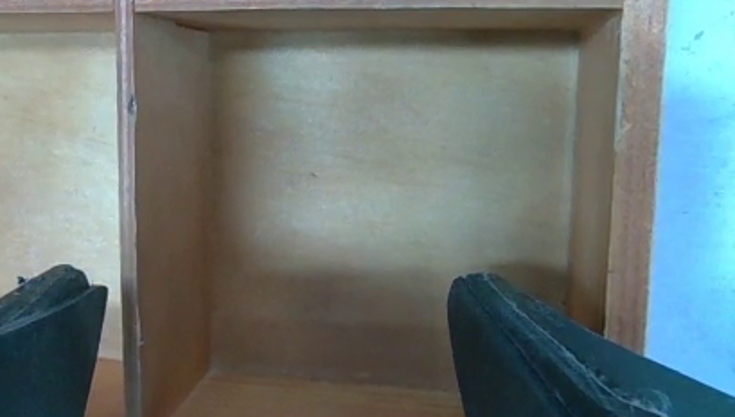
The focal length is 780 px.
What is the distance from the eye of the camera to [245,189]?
7.19 inches

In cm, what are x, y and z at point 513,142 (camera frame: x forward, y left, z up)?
(17.4, -3.1, 1.4)

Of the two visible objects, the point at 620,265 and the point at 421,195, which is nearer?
the point at 620,265

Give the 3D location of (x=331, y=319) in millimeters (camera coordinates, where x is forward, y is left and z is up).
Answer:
(184, 9, -26)

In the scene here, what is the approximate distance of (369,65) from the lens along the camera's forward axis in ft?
0.57

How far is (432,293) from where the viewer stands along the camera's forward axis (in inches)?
7.13

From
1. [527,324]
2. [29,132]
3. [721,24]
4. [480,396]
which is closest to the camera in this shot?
[527,324]

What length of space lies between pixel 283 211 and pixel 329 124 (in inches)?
0.91

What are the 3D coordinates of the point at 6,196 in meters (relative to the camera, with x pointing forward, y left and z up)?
(0.190, 0.092, 0.003)

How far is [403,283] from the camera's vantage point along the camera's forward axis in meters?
0.18

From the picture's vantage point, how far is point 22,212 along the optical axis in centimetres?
19.0

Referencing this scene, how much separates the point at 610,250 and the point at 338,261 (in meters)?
0.07

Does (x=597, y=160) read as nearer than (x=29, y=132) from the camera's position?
Yes

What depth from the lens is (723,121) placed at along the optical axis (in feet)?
0.55

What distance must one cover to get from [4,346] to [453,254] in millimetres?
105

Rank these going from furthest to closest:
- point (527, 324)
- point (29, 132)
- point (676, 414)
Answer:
1. point (29, 132)
2. point (527, 324)
3. point (676, 414)

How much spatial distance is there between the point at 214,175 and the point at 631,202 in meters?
0.10

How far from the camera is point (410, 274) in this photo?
18.1 cm

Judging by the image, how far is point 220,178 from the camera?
0.599 ft

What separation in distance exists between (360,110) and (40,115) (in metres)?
0.08

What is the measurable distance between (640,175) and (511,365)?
1.44 inches

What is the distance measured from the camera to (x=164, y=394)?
15.5 cm

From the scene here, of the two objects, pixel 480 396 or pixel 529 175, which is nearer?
pixel 480 396
